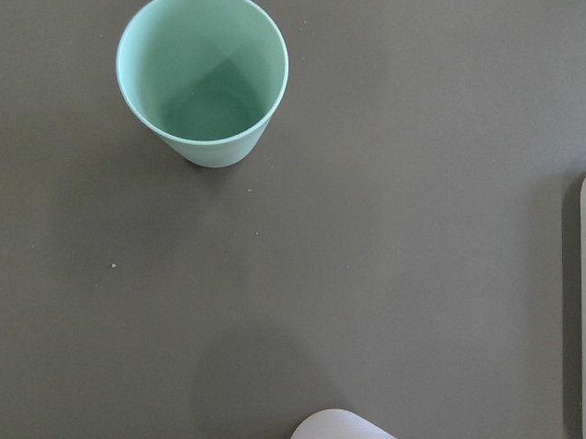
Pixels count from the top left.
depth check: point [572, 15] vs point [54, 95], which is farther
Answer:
My answer is point [572, 15].
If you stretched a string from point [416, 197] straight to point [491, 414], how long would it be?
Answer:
About 5.8 inches apart.
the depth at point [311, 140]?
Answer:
11.2 inches, roughly.
